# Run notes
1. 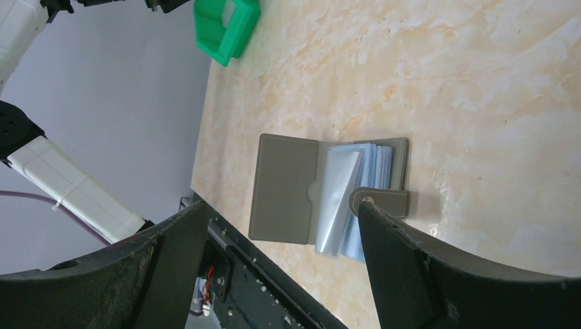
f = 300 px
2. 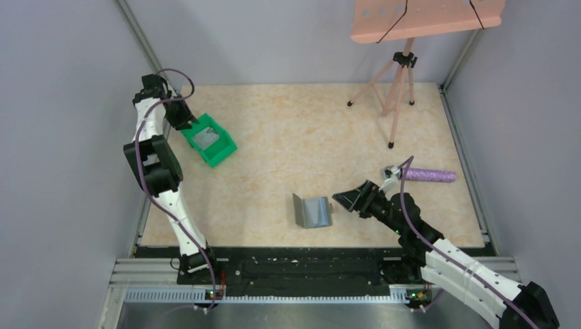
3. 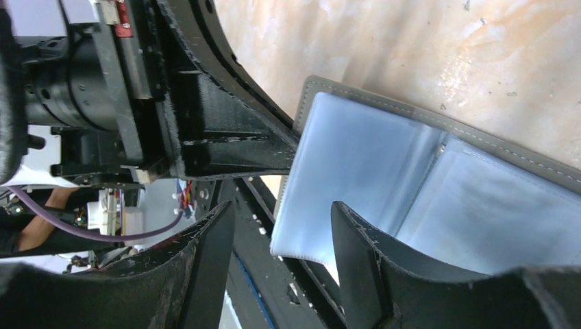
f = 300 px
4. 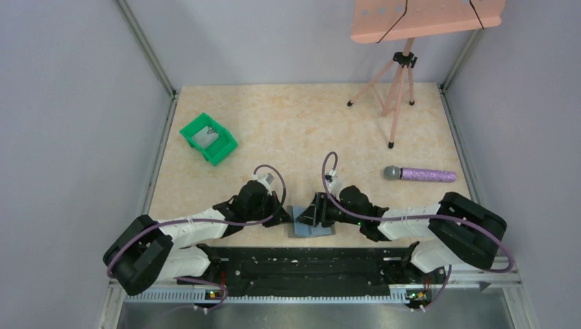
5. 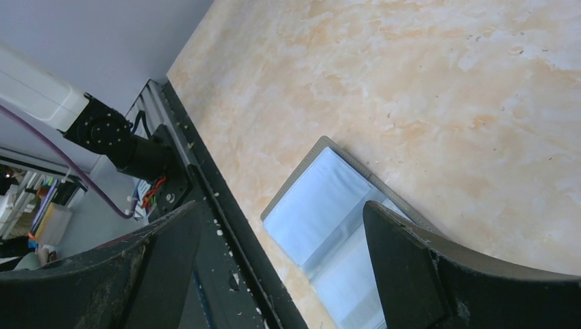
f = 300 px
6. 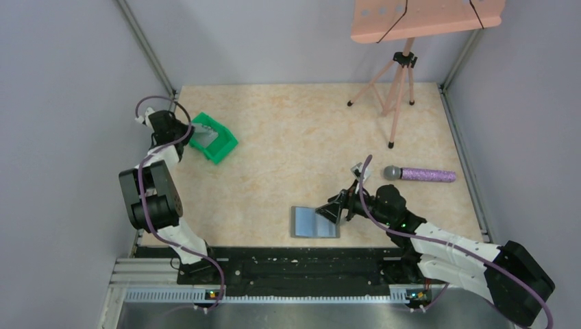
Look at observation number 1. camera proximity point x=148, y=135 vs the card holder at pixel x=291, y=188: card holder at pixel x=291, y=188
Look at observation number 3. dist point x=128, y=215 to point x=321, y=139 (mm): 719
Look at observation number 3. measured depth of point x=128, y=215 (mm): 722
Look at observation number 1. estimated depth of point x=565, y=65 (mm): 155
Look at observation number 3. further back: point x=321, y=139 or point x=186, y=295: point x=321, y=139
